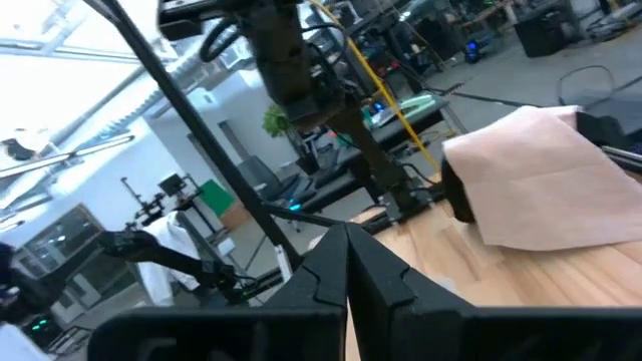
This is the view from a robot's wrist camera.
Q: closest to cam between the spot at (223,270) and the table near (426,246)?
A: table near (426,246)
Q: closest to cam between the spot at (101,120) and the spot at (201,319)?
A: spot at (201,319)
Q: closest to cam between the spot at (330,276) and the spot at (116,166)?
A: spot at (330,276)
